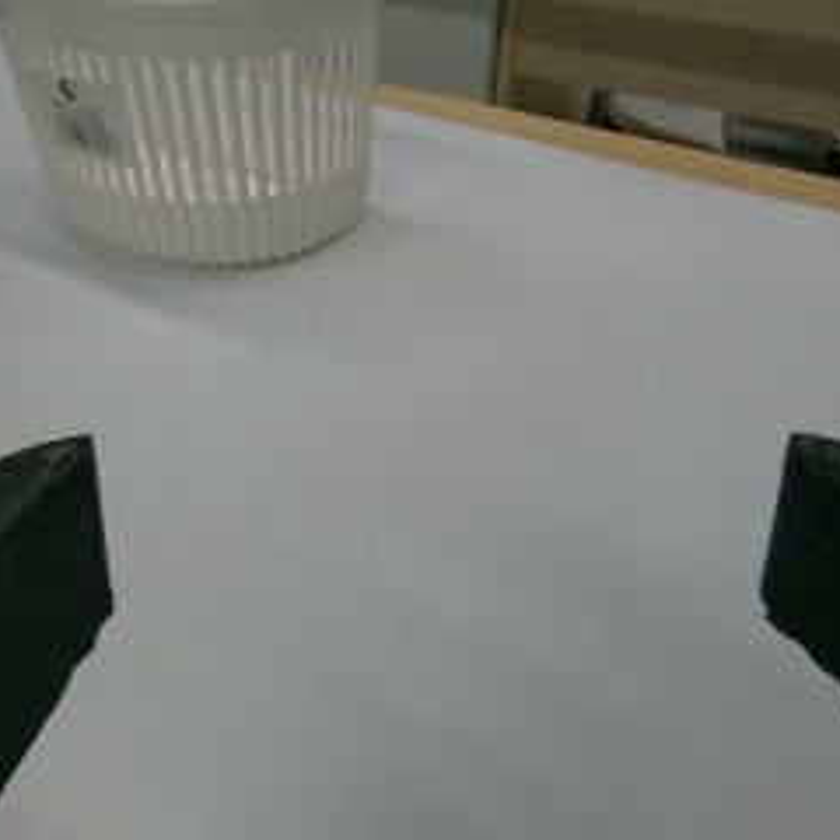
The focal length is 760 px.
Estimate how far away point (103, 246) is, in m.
0.327
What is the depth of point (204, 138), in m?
0.272
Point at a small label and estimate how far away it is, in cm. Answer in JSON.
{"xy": [89, 117], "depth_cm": 27.4}
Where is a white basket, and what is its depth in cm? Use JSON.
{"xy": [190, 134], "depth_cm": 26.9}
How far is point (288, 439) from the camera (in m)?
0.235
